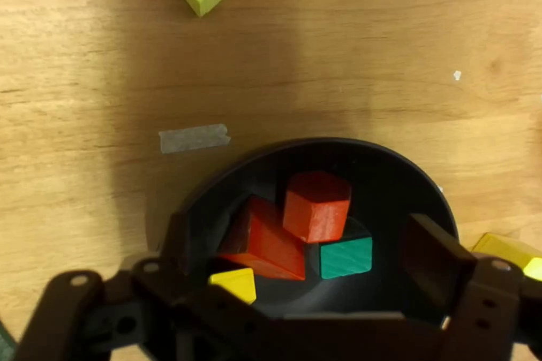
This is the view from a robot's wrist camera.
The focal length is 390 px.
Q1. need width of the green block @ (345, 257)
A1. Around 0.032 m

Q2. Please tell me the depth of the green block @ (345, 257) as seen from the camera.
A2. Around 0.233 m

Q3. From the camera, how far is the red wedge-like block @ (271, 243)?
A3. Around 0.224 m

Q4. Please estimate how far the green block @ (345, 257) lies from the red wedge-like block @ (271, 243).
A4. Around 0.047 m

